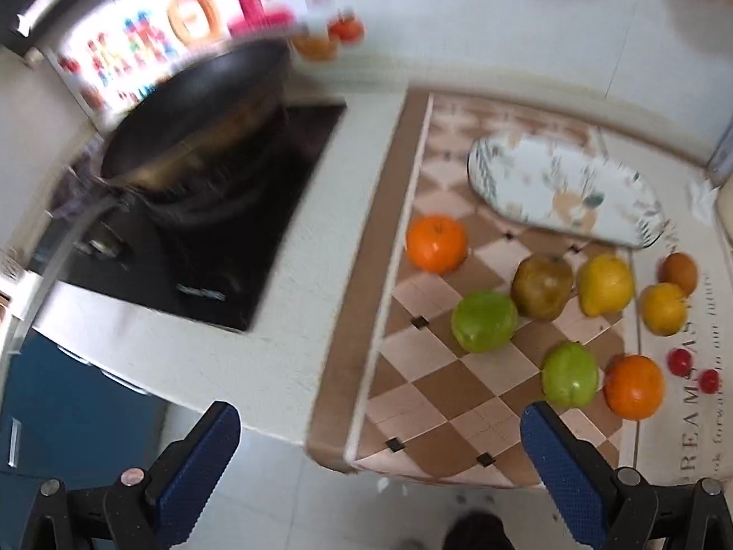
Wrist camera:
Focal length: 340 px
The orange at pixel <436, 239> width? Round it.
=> 0.06 m
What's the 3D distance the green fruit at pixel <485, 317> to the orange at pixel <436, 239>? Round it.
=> 0.09 m
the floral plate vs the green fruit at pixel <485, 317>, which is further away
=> the floral plate
